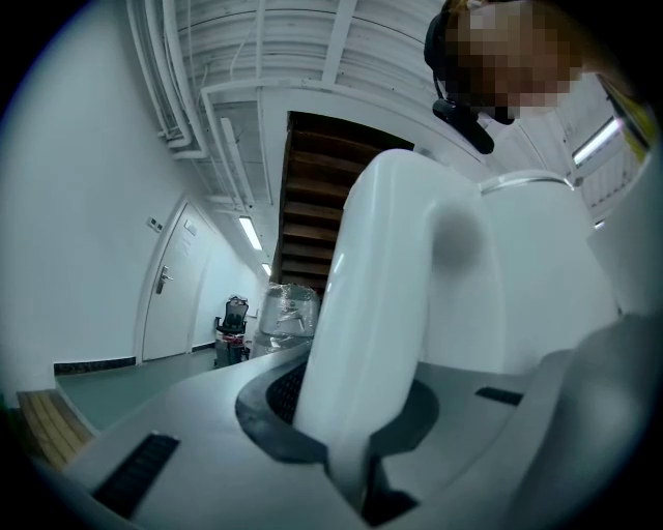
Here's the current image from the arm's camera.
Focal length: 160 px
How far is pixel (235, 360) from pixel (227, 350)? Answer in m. That's roughly 0.30 metres.
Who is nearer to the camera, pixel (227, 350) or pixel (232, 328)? Pixel (227, 350) sits closer.
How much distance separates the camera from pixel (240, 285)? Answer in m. It's roughly 3.91 metres from the lens.
